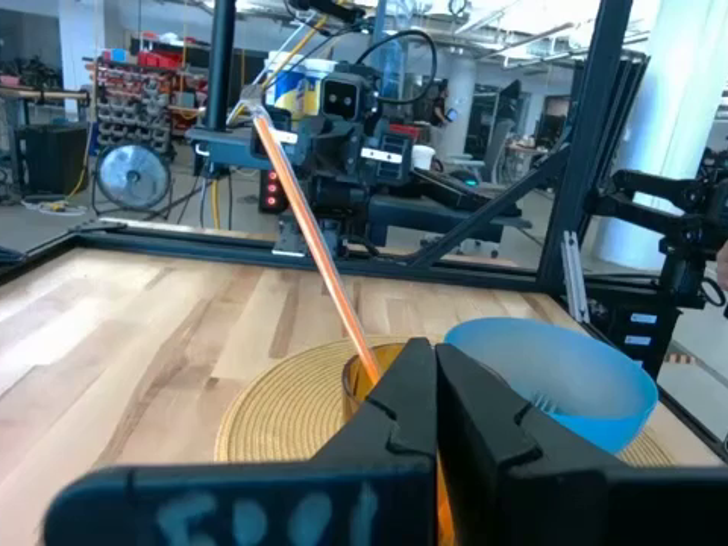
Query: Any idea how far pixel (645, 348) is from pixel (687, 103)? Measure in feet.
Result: Approx. 10.8 feet
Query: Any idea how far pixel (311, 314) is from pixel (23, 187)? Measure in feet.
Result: Approx. 14.0 feet
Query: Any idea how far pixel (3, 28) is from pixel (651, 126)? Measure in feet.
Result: Approx. 17.0 feet
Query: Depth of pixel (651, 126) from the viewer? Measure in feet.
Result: Approx. 11.4 feet
